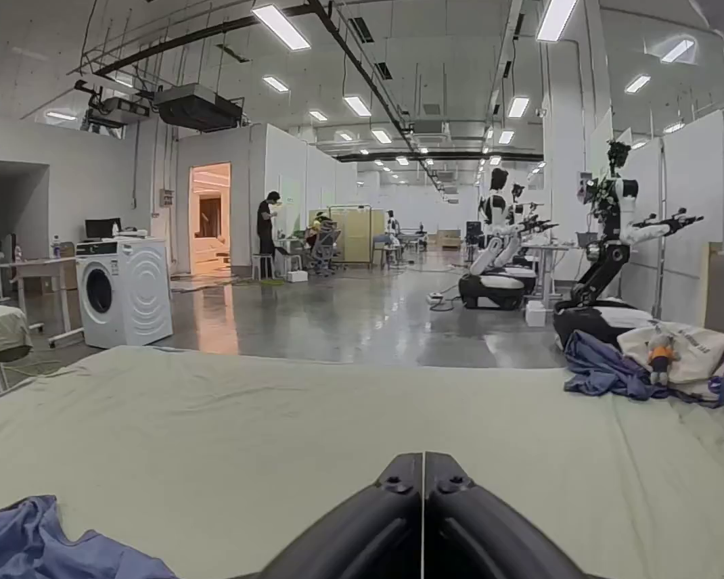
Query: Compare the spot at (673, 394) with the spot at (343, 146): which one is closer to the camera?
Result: The spot at (673, 394)
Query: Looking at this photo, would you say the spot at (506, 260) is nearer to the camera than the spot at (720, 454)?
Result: Nope
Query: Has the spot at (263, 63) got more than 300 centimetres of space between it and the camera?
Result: Yep
